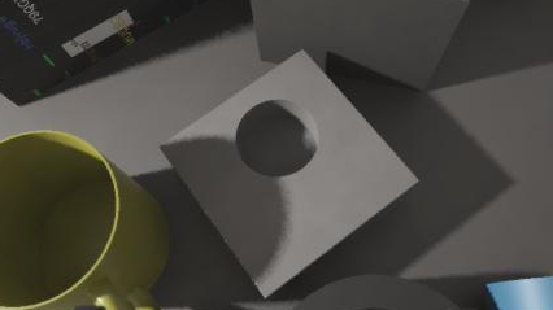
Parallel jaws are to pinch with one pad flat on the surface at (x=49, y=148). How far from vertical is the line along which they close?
approx. 90 degrees
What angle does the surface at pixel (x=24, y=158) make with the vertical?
approx. 0 degrees
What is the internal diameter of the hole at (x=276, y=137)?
approx. 4.4 cm
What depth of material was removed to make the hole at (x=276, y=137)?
approx. 2.4 cm
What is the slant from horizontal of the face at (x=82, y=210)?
approx. 0 degrees
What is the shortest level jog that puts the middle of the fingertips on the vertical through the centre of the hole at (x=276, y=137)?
approx. 9.4 cm
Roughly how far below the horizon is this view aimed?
approx. 70 degrees
